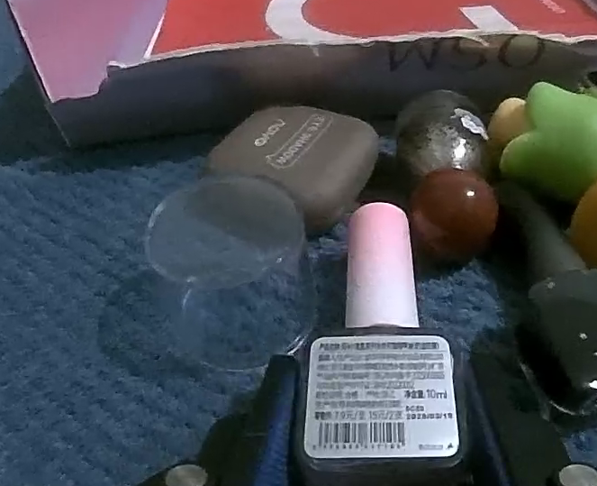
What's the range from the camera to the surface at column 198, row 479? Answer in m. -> 0.078
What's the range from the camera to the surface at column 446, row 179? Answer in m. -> 0.150
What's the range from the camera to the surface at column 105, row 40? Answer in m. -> 0.255
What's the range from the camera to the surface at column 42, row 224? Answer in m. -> 0.183
